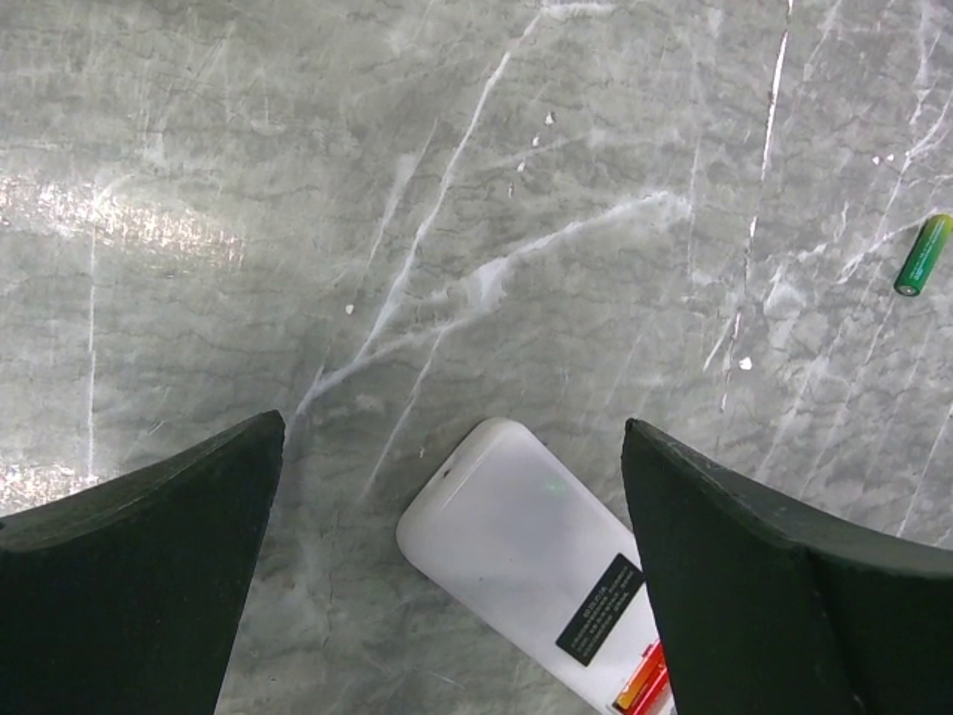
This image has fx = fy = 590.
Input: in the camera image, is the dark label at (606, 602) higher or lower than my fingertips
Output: lower
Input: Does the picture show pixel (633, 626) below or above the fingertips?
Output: below
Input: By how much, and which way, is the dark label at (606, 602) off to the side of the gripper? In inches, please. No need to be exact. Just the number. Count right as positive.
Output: 2
